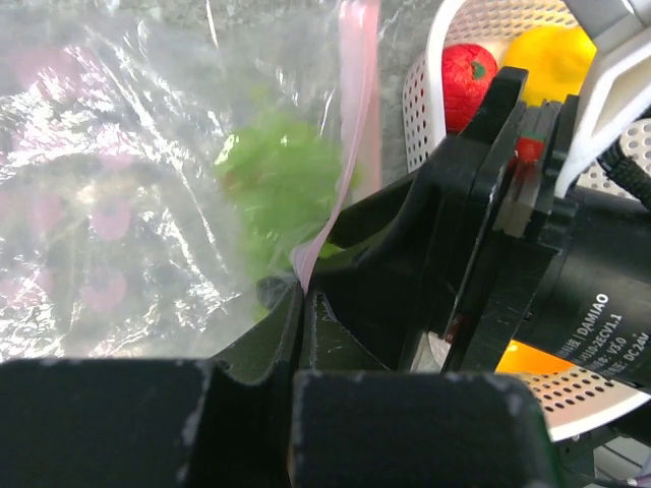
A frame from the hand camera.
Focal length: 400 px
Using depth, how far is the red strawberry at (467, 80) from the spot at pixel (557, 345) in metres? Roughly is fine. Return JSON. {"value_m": 0.23}
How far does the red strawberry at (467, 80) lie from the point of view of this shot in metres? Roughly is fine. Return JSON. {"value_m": 0.29}
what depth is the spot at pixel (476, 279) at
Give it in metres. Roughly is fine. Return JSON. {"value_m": 0.11}
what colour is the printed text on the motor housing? White
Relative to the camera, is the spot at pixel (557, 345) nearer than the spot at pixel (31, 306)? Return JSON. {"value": true}
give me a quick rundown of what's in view A clear plastic bag with a green item inside lies on a grey surface, and black gripper parts are at its pink-edged opening. Another black gripper with a cylindrical motor reaches in from the right. Behind it is a perforated basket holding a few brightly coloured items.
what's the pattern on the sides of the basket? It's covered in rows of small round holes.
